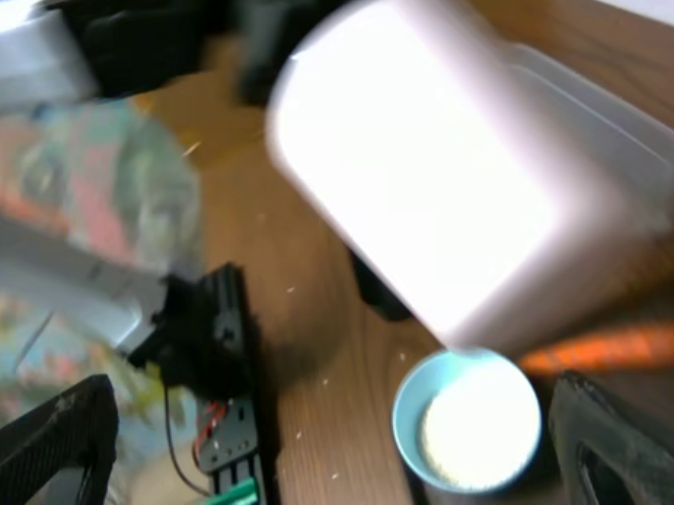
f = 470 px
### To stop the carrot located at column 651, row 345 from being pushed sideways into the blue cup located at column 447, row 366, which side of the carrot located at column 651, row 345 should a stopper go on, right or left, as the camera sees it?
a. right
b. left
b

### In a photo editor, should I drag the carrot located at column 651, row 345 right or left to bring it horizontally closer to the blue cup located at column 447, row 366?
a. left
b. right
a

